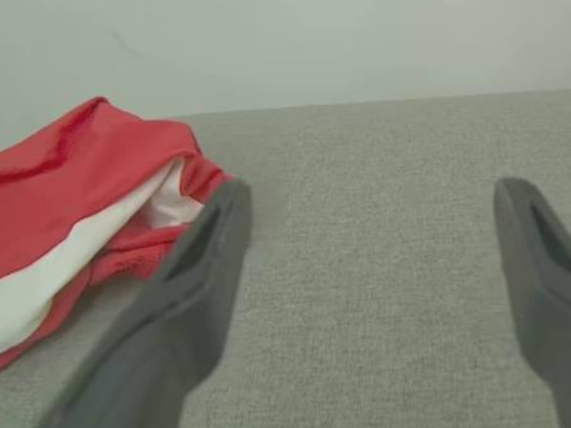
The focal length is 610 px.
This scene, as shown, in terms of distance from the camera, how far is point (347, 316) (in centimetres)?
27.5

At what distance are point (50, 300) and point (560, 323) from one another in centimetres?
25.4

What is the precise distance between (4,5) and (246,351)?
55.3cm

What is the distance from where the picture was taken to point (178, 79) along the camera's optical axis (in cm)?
67.2

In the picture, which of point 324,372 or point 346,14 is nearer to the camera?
point 324,372

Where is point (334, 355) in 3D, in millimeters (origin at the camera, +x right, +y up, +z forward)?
(21, -60, 260)

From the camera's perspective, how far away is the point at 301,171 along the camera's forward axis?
0.388 meters

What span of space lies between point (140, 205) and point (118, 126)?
0.192ft

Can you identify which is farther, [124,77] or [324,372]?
[124,77]

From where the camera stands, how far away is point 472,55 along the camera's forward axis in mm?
607

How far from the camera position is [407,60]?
0.621 meters

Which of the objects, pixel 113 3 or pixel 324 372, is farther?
pixel 113 3

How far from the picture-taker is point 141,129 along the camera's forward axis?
1.124ft

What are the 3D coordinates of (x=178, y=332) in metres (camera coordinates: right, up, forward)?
(-0.014, -0.016, 0.085)

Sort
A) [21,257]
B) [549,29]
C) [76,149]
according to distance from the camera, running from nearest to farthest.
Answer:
1. [21,257]
2. [76,149]
3. [549,29]

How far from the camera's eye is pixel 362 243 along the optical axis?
0.313 metres

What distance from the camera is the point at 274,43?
2.080ft

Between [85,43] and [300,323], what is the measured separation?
50.4cm

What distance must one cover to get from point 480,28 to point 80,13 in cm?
41.5

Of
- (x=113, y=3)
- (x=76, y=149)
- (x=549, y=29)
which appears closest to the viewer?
(x=76, y=149)

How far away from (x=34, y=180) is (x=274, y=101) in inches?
14.38

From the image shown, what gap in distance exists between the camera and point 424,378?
24.1 centimetres

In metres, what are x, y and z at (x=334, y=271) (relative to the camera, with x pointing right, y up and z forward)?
(0.024, -0.028, 0.300)
